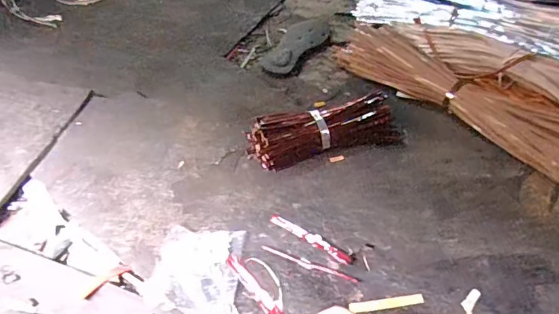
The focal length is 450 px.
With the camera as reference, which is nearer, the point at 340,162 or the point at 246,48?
the point at 340,162

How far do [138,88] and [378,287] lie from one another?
1.974ft

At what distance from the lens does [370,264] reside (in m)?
0.66

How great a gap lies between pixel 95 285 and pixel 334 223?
1.208ft

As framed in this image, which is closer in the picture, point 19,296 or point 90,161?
point 19,296

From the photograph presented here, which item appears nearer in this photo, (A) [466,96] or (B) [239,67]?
(A) [466,96]

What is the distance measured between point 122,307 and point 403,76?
66.4 centimetres

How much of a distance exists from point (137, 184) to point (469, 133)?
607 millimetres

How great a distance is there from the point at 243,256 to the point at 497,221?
0.39 m

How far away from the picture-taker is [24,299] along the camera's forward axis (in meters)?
0.65

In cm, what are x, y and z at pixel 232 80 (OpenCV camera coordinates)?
(-9.7, -15.7, 93.5)

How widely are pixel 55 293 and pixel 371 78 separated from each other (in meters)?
0.68

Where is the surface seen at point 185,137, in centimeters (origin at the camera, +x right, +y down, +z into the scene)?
(-17.1, -3.5, 82.7)

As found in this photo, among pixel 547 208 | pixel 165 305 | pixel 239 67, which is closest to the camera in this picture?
pixel 165 305

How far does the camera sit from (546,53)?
2.838 ft

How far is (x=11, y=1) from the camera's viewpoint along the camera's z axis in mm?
1196

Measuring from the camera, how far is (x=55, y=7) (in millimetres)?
1173

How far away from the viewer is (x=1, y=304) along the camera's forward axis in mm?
644

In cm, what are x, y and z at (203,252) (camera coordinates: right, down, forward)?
(-11.2, 14.1, 66.8)

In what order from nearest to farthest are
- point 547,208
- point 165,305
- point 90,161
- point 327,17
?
point 165,305, point 547,208, point 90,161, point 327,17

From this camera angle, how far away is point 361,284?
0.63 metres

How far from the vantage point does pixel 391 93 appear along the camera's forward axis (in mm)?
917

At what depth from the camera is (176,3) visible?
1.15m
